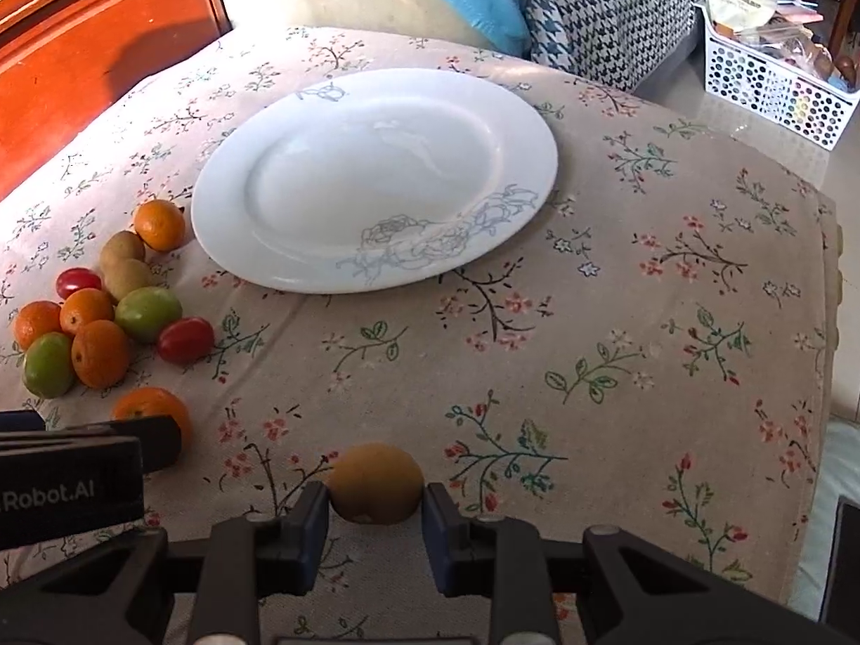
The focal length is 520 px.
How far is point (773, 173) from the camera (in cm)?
23.6
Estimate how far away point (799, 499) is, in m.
0.14
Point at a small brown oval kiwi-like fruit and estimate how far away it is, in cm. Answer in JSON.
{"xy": [374, 483], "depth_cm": 14.0}
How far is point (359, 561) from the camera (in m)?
0.16
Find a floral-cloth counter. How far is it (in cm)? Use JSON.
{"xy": [626, 336], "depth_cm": 19.8}
